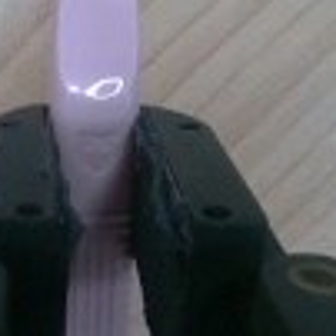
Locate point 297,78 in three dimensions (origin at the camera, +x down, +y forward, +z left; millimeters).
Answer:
(-17, 144, -24)

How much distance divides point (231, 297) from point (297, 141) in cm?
6.9

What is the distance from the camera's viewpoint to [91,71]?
0.092 meters

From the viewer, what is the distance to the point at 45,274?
0.078 metres

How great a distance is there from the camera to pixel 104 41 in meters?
0.092

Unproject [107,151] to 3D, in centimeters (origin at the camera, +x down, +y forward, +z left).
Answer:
(-0.2, 9.6, 0.8)

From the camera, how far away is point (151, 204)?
8.9 centimetres

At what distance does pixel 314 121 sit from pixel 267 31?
2.0 cm

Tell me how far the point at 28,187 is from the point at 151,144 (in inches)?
0.79

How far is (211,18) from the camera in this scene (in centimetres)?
13.8

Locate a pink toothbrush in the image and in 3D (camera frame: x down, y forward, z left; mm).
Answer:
(98, 31), at (-17, 91, 9)

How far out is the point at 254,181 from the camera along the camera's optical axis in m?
0.144

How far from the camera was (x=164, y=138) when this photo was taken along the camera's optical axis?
0.096 meters

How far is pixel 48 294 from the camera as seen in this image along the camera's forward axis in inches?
3.12
